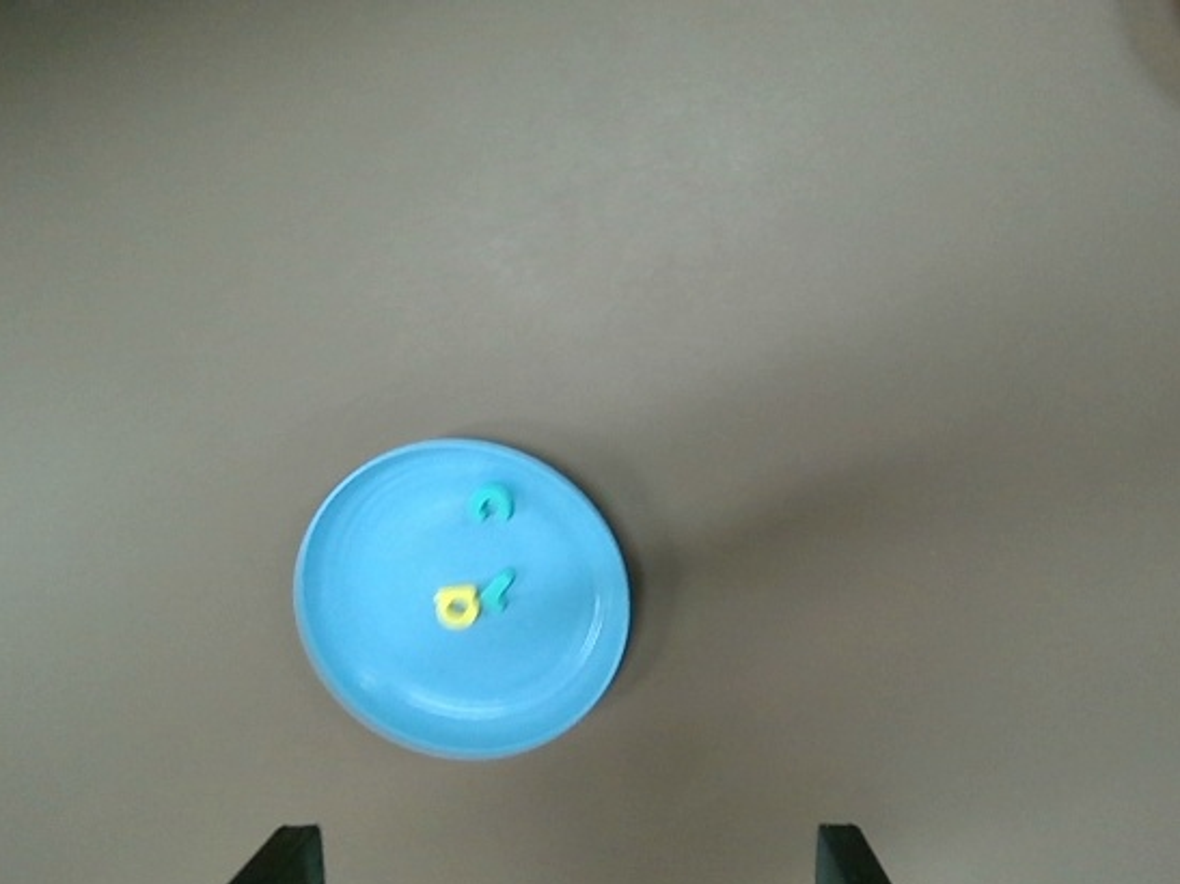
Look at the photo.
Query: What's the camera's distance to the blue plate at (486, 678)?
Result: I'd say 520 mm.
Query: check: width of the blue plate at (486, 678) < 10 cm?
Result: no
